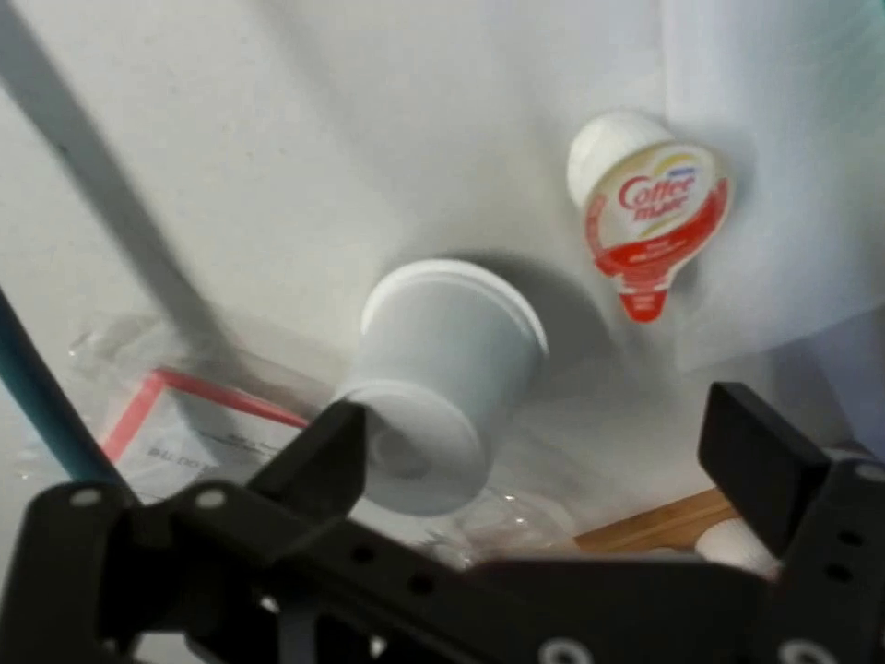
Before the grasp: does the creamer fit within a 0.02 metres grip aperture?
no
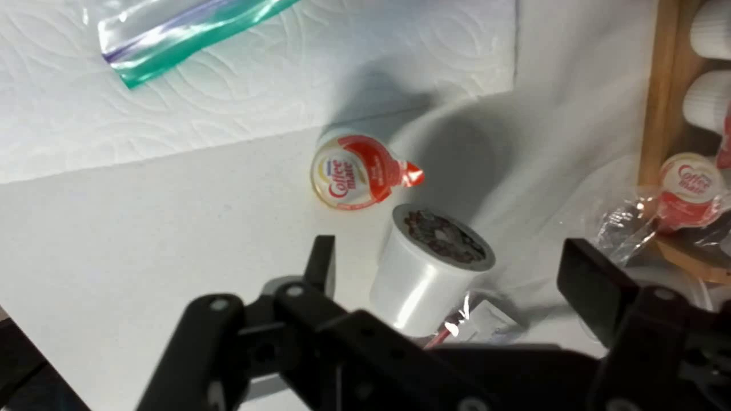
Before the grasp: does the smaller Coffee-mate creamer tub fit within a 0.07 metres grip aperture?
yes
